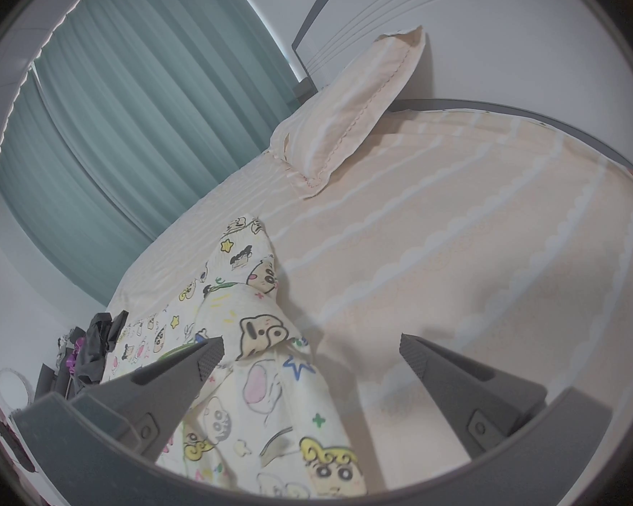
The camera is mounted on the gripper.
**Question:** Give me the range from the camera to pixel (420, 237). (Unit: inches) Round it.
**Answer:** 7 in, roughly.

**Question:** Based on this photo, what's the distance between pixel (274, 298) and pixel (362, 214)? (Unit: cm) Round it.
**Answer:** approx 15 cm

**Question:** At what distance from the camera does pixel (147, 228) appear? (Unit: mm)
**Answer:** Pixel (147, 228) sits about 1239 mm away.

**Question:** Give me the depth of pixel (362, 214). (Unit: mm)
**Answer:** That's 228 mm.

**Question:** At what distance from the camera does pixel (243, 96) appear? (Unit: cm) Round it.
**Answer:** Somewhere near 100 cm.

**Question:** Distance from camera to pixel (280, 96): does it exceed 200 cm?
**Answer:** No

